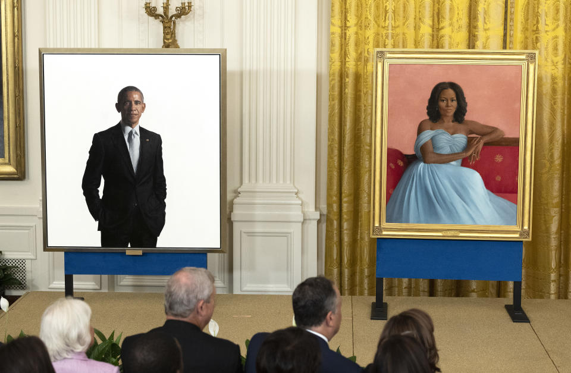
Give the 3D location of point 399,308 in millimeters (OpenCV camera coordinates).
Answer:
(1005, 1076, 5543)

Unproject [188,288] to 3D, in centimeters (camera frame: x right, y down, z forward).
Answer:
(-44, 46, 287)

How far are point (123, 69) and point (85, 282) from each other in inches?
90.4

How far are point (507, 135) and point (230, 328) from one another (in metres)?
2.72

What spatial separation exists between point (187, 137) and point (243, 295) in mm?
1653

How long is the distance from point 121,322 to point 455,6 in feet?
13.6

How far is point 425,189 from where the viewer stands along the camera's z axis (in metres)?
5.13

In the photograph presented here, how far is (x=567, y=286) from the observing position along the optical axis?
6113 millimetres

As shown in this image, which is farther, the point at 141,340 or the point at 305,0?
the point at 305,0

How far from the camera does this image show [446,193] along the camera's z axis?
5117mm

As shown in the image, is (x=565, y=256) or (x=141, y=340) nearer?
(x=141, y=340)

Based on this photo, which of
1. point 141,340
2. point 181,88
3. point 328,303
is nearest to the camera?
point 141,340

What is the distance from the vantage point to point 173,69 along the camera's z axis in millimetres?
5277

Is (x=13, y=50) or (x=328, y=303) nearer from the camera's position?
(x=328, y=303)

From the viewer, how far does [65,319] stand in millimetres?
2486

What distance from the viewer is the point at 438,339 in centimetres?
479

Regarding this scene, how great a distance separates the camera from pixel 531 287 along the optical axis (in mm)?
6133

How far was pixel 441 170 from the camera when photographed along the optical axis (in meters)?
5.10

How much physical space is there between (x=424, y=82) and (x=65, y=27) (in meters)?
3.44

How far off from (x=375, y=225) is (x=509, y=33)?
2355 mm

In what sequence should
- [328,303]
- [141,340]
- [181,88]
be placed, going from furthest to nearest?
[181,88]
[328,303]
[141,340]

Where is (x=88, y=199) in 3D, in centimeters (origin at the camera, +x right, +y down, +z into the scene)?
(-168, 11, 536)

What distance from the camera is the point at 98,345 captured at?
3.34 m
